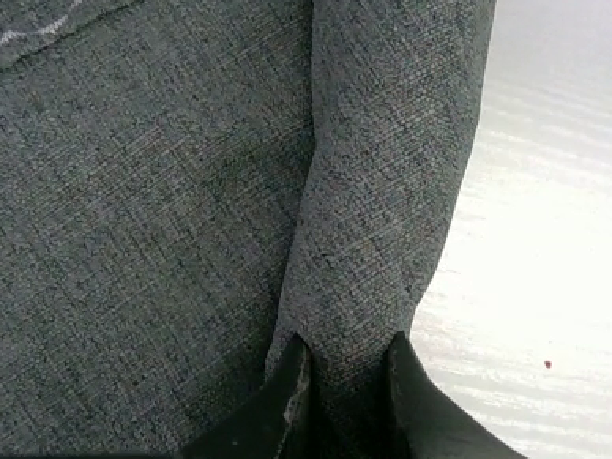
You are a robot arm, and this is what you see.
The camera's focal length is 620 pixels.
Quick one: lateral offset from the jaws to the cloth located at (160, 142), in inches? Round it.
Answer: Left 2 inches.
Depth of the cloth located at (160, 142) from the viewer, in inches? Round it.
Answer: ~6 inches.
